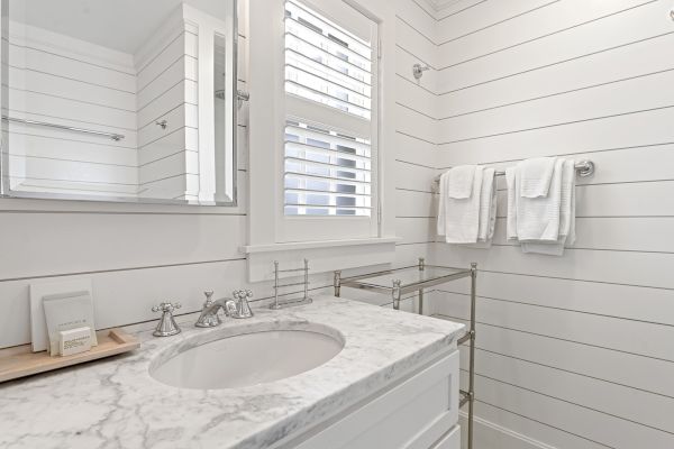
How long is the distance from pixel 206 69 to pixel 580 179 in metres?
1.39

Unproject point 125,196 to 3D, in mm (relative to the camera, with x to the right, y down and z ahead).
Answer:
(-485, -63, 838)

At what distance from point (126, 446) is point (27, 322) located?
46 centimetres

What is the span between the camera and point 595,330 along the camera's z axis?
55.2 inches

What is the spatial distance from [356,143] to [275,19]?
1.68ft

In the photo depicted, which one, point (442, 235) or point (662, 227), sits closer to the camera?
point (662, 227)

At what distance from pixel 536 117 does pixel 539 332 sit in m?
0.91

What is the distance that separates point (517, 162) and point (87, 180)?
1555 mm

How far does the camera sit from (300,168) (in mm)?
1225

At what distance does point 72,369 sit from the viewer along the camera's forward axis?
67 centimetres

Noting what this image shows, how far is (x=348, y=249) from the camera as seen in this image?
1384 millimetres

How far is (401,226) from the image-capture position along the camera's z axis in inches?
65.6

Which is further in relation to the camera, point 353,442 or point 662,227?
point 662,227

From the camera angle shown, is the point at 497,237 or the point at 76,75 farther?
the point at 497,237

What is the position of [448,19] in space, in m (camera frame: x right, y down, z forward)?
(0.56, -1.03, 1.83)

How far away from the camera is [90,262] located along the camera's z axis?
806mm

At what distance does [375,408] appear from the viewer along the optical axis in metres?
0.68

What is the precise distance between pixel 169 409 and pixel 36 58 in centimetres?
73

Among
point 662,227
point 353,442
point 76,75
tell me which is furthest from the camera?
point 662,227

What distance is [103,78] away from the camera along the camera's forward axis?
825 millimetres

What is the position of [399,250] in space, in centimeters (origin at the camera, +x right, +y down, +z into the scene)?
(28, 12, 166)

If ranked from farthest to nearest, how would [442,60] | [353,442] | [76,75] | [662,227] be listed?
[442,60] → [662,227] → [76,75] → [353,442]

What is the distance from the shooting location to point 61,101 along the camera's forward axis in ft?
2.49
